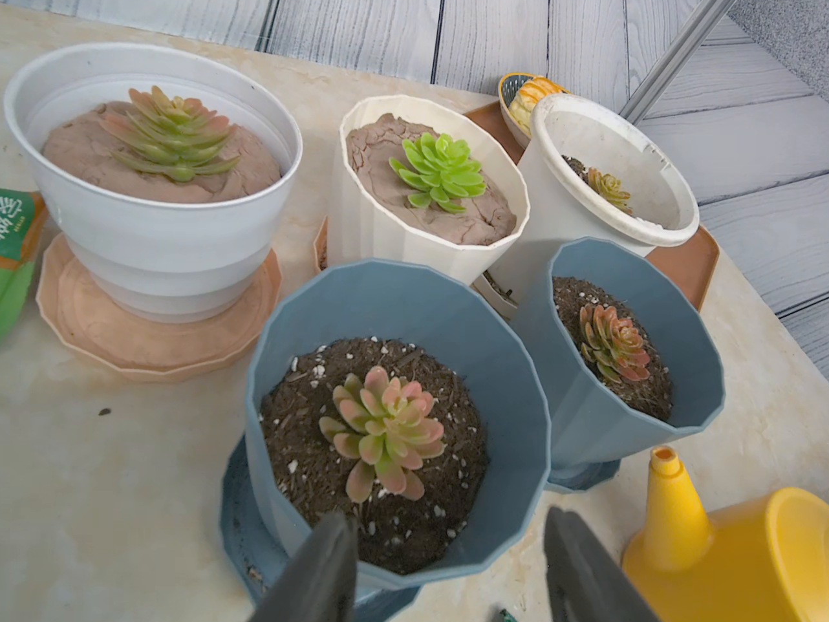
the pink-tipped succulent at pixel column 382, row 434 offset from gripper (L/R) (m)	0.027 left
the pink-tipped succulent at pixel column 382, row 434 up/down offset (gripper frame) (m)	0.069 down
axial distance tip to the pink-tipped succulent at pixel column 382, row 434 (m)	0.092
